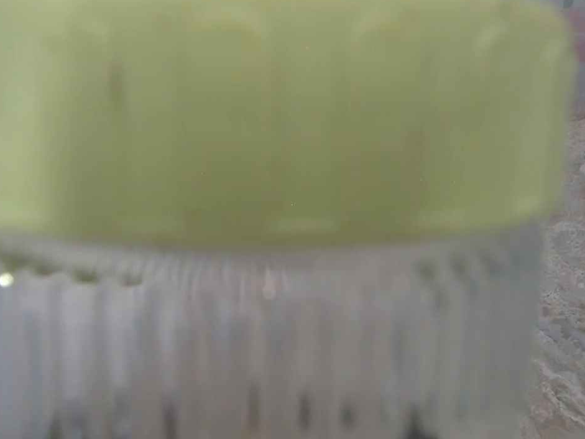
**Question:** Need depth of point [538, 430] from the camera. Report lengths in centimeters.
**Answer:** 31.8

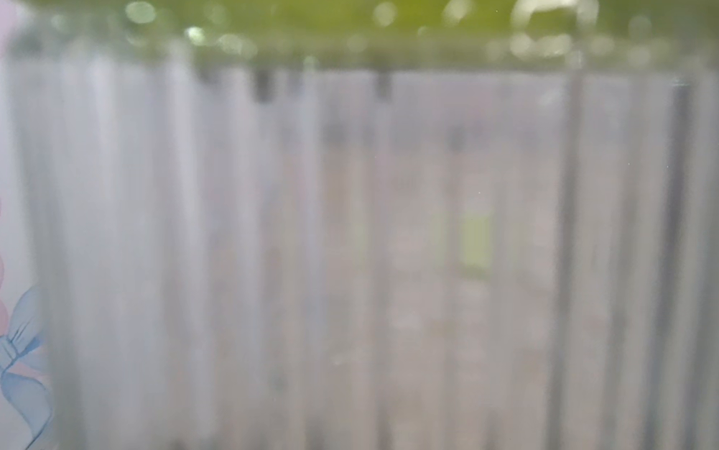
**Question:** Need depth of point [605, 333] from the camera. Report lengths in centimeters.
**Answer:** 8.7

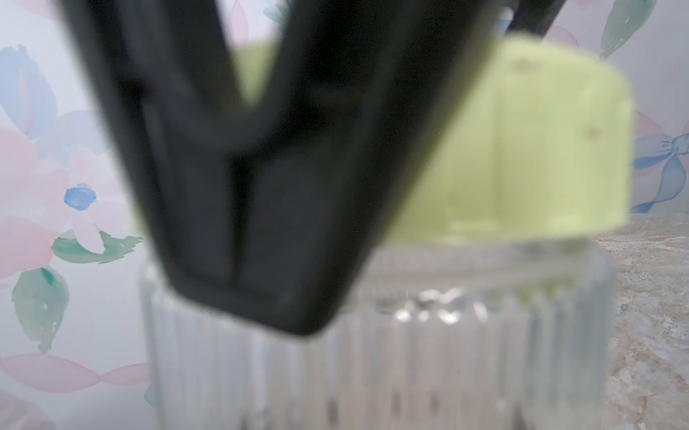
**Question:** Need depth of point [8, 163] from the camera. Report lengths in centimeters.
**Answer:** 40.4

